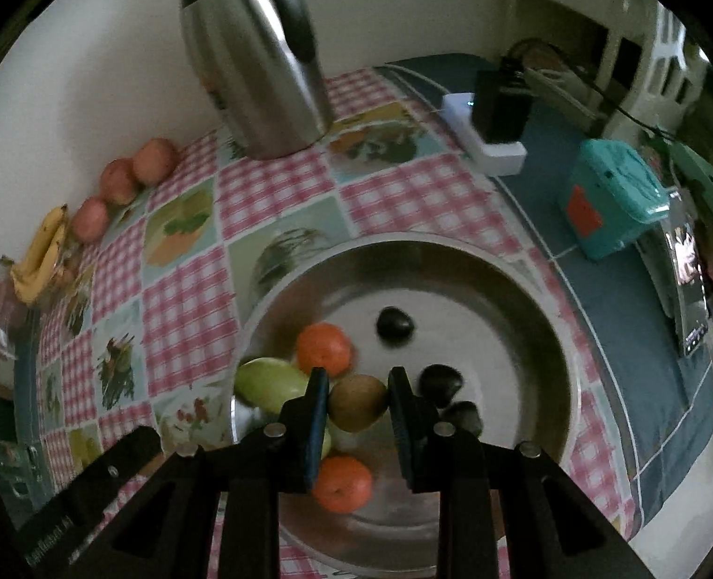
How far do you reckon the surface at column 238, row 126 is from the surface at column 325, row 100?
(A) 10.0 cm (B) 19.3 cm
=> A
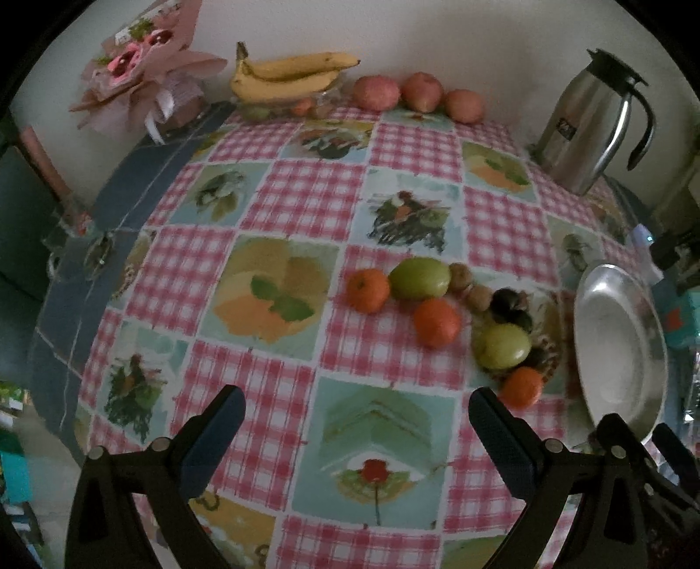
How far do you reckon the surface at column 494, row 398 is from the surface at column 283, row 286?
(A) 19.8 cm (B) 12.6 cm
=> A
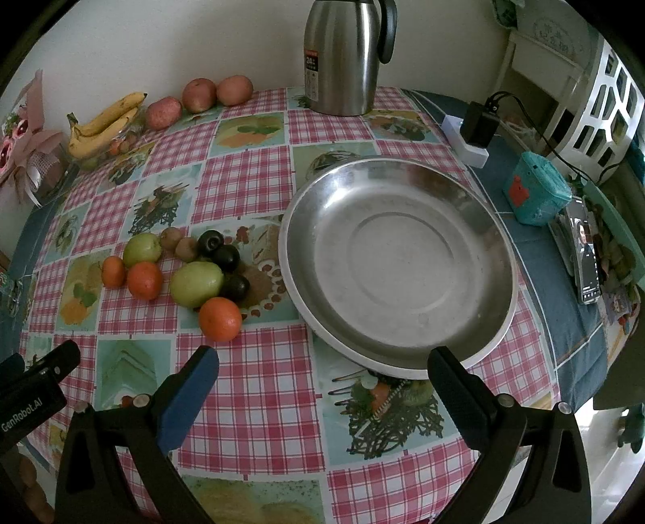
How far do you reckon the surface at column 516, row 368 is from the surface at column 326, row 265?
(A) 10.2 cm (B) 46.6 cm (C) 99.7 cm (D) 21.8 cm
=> D
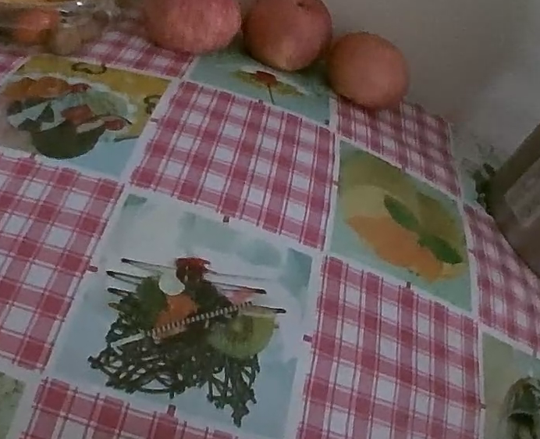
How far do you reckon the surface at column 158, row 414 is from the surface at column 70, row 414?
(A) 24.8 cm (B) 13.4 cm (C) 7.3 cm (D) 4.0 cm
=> D
